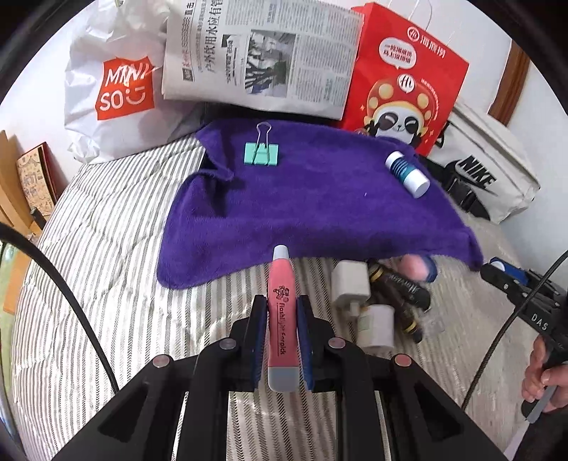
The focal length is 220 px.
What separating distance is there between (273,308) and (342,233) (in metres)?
0.09

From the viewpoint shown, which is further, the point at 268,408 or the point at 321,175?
the point at 321,175

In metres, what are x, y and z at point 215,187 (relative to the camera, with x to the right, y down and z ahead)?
(-0.060, -0.056, 0.196)

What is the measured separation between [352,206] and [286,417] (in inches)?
8.59

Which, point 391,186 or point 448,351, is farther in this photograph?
point 391,186

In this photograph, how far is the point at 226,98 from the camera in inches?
8.24

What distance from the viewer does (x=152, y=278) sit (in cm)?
15.9

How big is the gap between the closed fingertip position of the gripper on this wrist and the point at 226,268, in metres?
0.06

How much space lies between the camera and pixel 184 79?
0.16 m

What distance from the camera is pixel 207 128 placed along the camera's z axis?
9.73 inches

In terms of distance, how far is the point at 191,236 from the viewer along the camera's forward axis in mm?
152

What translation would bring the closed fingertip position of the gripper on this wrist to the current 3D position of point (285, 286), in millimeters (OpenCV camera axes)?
(4, -12, -10)

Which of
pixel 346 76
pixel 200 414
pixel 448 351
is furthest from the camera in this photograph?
pixel 346 76

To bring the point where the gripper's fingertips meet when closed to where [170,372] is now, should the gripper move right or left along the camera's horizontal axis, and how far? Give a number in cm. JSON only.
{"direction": "left", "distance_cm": 3.8}

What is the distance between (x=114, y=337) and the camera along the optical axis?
123mm

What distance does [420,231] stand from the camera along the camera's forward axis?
7.32 inches

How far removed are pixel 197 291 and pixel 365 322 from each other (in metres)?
0.13

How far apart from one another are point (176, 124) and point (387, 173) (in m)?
0.33

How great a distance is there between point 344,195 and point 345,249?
92 mm

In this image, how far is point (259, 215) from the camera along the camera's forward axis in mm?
208

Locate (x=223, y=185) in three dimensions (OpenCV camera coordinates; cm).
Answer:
(-5.7, -6.2, 21.2)

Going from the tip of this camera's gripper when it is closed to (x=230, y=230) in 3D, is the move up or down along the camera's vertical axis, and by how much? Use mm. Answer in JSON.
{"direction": "up", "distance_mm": 46}

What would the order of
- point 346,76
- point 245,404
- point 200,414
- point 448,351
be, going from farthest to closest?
point 346,76
point 448,351
point 245,404
point 200,414

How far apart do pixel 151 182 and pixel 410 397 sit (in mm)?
294

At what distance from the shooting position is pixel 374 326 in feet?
0.45

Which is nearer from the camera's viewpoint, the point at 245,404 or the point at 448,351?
the point at 245,404

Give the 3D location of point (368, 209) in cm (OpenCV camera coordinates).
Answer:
(10.5, -4.4, 23.9)
